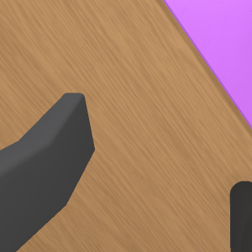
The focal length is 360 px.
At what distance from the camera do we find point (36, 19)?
3.395 feet

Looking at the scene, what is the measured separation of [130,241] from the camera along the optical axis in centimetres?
115.7

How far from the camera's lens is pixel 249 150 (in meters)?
0.974

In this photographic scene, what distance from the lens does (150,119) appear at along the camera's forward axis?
1.028 m

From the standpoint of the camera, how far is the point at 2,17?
1059 millimetres

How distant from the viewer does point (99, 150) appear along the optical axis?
1096 mm
